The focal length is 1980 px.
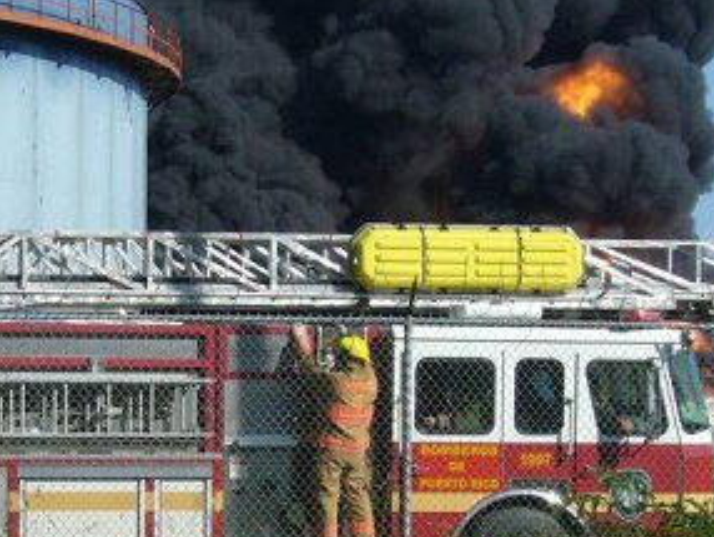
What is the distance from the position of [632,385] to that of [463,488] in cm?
143

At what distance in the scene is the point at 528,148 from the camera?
4383cm

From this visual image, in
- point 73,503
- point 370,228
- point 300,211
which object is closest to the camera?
point 73,503

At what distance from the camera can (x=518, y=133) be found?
44111mm

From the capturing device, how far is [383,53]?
44843 mm

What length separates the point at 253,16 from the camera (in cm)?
4808

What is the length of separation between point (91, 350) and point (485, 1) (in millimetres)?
32150

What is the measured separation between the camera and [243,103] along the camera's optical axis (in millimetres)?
45211

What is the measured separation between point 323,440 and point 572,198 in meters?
31.0

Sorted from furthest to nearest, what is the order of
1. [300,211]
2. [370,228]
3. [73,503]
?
[300,211] → [370,228] → [73,503]

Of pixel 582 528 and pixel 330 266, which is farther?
pixel 330 266

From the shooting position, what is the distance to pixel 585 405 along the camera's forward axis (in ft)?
45.4

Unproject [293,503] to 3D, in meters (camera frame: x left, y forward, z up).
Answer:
(0.42, 13.19, -1.57)

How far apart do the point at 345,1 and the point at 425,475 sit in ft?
117

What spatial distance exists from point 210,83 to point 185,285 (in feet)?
97.3

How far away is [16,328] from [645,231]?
1328 inches

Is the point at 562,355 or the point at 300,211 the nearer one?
the point at 562,355

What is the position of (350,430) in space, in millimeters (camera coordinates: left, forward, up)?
(41, 13130, -1075)

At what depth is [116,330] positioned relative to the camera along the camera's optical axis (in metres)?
13.0

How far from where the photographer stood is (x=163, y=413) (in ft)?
42.6

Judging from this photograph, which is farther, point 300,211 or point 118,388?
point 300,211

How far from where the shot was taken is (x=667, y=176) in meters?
43.8

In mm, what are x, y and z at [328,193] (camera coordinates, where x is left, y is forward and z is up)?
(657, 45073, 1694)
